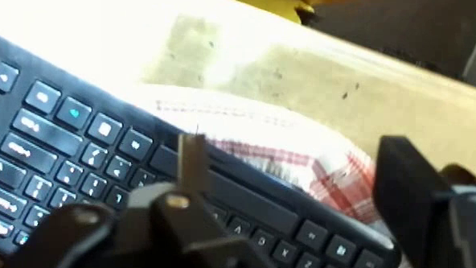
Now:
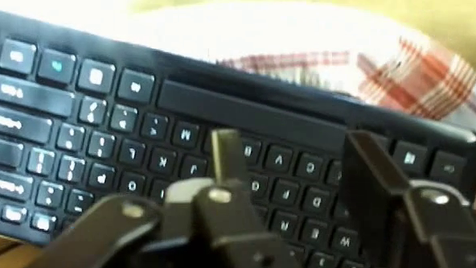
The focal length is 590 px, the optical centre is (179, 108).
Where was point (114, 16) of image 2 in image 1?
[126, 82]
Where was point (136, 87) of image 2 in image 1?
[135, 145]
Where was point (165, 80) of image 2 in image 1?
[161, 144]
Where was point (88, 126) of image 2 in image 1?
[87, 168]
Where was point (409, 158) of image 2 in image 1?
[341, 249]
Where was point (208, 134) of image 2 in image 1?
hidden
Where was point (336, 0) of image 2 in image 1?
[306, 113]
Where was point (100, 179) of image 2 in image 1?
hidden
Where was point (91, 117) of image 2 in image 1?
[91, 161]
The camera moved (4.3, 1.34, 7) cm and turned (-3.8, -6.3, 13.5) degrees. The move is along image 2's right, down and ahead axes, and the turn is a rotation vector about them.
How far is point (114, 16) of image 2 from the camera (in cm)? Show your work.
In image 1: (126, 82)
Lens distortion: small
With the camera's turn undone = (126, 82) rotated by (3.8, 6.3, -13.5) degrees = (181, 49)
Disparity in x = 181 − 114 = 67 px
Pixels from centre = 181 − 179 = 2 px
Depth = (focal length × move right − pixels from centre × move ahead) ÷ disparity = (590 × 4.3 − 2 × 7) ÷ 67 = (2537 − 14) ÷ 67 = 2523 ÷ 67 = 37.7 cm
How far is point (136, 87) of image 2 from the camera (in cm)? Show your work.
In image 1: (135, 145)
Lens distortion: small
With the camera's turn undone = (135, 145) rotated by (3.8, 6.3, -13.5) degrees = (205, 108)
Disparity in x = 205 − 136 = 69 px
Pixels from centre = 205 − 179 = 26 px
Depth = (focal length × move right − pixels from centre × move ahead) ÷ disparity = (590 × 4.3 − 26 × 7) ÷ 69 = (2537 − 182) ÷ 69 = 2355 ÷ 69 = 34.1 cm
